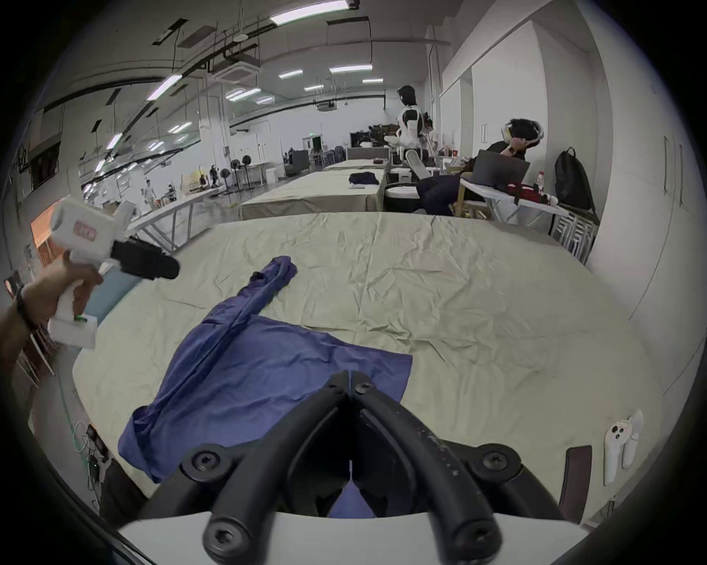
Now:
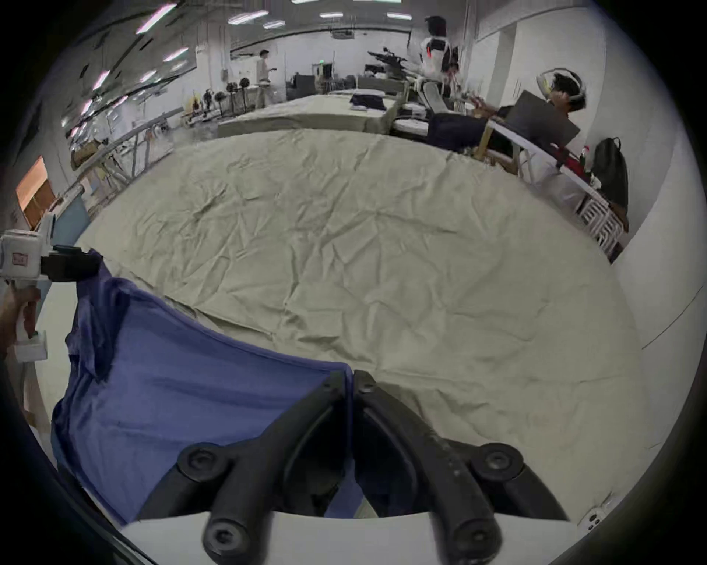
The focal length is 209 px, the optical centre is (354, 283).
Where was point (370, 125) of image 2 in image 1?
[369, 200]
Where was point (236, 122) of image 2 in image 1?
[258, 203]
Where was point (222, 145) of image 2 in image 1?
[262, 226]
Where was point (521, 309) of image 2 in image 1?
[489, 303]
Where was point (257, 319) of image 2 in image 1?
[344, 326]
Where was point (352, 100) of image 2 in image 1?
[351, 180]
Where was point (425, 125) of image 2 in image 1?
[413, 189]
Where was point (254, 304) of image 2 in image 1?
[339, 320]
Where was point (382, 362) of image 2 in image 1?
[414, 335]
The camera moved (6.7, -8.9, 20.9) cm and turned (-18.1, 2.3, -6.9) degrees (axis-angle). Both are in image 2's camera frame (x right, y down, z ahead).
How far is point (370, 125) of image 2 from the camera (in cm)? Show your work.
Same point in image 1: (369, 200)
Lens distortion: too large to triangulate
Depth ≈ 91.3 cm
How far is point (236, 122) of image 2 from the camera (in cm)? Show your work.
Same point in image 1: (258, 203)
Lens distortion: too large to triangulate
Depth ≈ 95.5 cm
